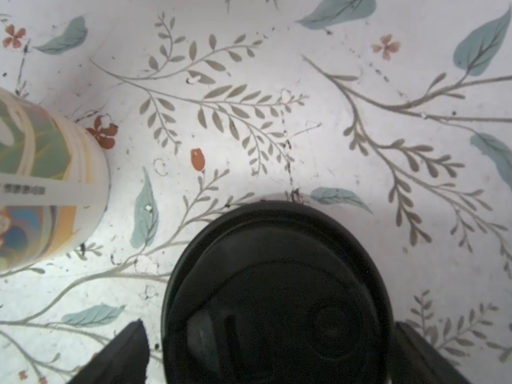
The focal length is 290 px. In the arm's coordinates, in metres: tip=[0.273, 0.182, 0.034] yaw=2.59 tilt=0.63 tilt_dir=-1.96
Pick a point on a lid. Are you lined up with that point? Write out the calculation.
Lid: at (277, 281)
Spot straight below the gripper: (272, 337)
Error right in the image ≈ 0.002 m
Error up in the image ≈ 0.018 m
Image right, in the arm's axes = (cos(yaw), sin(yaw)) = (cos(2.59), sin(2.59)) = (-0.852, 0.524)
Image up, in the arm's axes = (-sin(yaw), cos(yaw)) = (-0.524, -0.852)
Move = error right × image right + error up × image up = 0.002 × (-0.852, 0.524) + 0.018 × (-0.524, -0.852) = (-0.011, -0.014) m
New position = tip + move = (0.273, 0.182) + (-0.011, -0.014) = (0.262, 0.168) m
Distance to move = √((-0.011)² + (-0.014)²) = 0.018 m
Lined up (within 0.02 m)? 0.018 < 0.02, so yes
